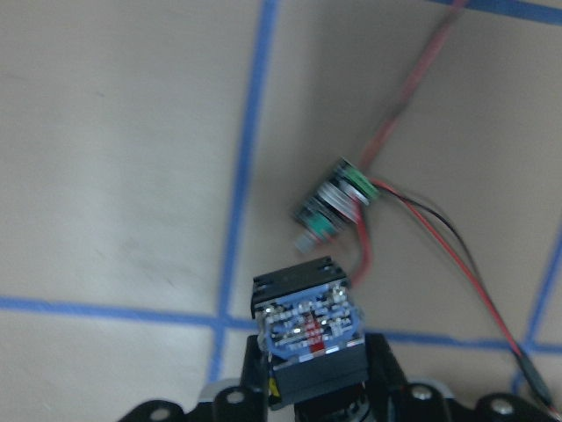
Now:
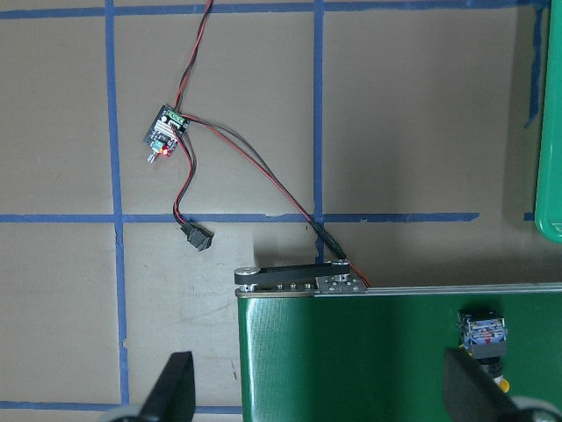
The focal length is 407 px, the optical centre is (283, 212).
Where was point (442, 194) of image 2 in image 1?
out of view
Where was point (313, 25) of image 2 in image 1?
out of view
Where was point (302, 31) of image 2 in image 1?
out of view
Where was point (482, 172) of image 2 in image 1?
out of view
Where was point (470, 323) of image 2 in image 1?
out of view
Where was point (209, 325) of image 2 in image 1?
hidden
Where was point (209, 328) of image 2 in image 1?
hidden
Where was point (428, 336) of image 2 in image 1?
out of view
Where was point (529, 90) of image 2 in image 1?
out of view
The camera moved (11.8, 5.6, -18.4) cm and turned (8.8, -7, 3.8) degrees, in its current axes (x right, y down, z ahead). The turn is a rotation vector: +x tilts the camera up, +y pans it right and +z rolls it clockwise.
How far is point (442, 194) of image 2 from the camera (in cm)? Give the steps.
Match in image 1: out of view, so can't triangulate
Estimated depth ≈ 47.2 cm
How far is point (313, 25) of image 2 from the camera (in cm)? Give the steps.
Match in image 1: out of view, so can't triangulate
Estimated depth ≈ 46.0 cm
